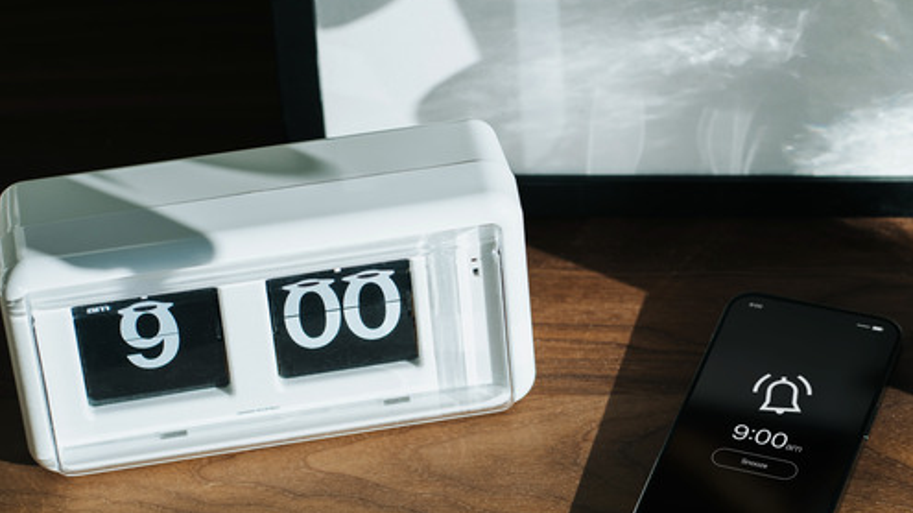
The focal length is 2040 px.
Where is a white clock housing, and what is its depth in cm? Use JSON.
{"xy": [266, 296], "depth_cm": 79.1}
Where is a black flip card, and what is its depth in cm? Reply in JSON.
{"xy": [150, 345], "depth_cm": 79.4}
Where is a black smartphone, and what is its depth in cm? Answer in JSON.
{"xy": [762, 449], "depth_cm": 79.9}
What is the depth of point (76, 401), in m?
0.787
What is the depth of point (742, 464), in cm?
79.3
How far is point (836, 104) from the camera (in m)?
0.915
